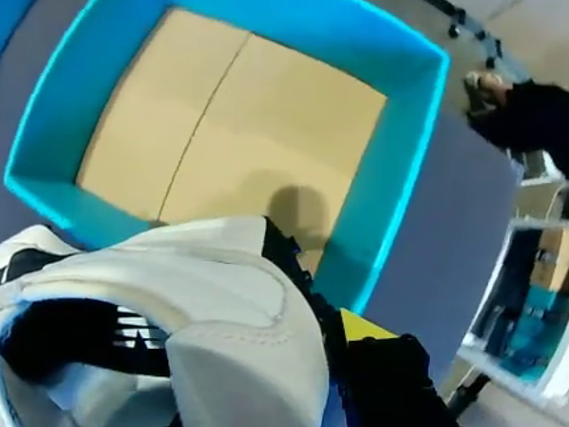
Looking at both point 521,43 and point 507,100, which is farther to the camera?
point 521,43

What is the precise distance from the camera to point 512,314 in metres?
0.91

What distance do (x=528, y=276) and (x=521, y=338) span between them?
29.5 cm

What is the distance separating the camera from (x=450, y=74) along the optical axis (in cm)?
119.4

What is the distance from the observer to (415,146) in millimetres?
220

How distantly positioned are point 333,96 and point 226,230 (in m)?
0.29

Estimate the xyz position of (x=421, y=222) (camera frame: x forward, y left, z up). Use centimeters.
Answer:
(37.0, -19.6, -1.3)

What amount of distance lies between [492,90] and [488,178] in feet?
3.35

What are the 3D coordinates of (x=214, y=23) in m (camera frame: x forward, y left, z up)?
(0.314, 0.105, 0.261)

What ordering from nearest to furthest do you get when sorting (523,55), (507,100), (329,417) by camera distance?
1. (329,417)
2. (507,100)
3. (523,55)

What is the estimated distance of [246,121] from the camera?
0.33 metres

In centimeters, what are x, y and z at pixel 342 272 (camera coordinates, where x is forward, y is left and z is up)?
(26.9, -5.7, -5.9)

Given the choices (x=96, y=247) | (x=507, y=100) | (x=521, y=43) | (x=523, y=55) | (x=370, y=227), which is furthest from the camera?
(x=523, y=55)

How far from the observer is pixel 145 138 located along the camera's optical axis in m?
0.32

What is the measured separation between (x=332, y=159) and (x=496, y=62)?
5.979 feet

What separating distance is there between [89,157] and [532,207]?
7.073ft

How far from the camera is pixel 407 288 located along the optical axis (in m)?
0.37

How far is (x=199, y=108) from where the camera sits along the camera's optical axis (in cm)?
32.3

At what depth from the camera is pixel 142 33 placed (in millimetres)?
293

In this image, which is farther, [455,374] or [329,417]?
[455,374]

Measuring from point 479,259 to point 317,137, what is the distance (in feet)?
1.11

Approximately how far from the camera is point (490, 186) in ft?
1.26

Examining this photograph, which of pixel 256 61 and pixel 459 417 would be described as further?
pixel 459 417
